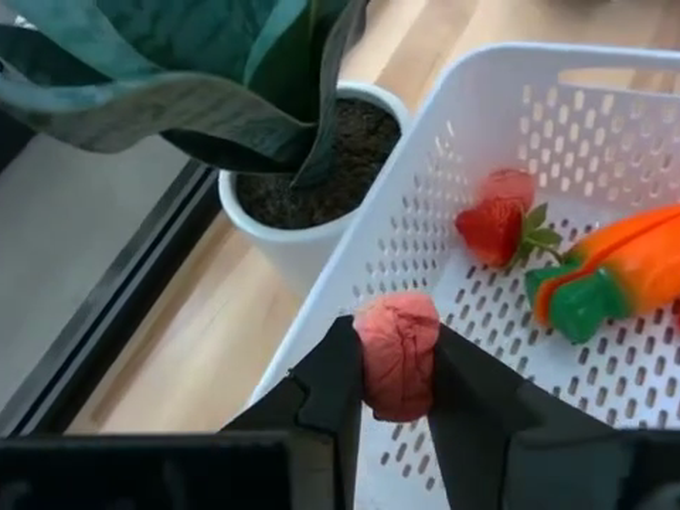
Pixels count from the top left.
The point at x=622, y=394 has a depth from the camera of 20.5cm.
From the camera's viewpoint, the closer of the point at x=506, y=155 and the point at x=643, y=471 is the point at x=643, y=471.
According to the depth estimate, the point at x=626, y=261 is 19.7cm from the camera.
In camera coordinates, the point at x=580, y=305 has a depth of 19.9cm.
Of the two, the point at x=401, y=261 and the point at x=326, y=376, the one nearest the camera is the point at x=326, y=376.
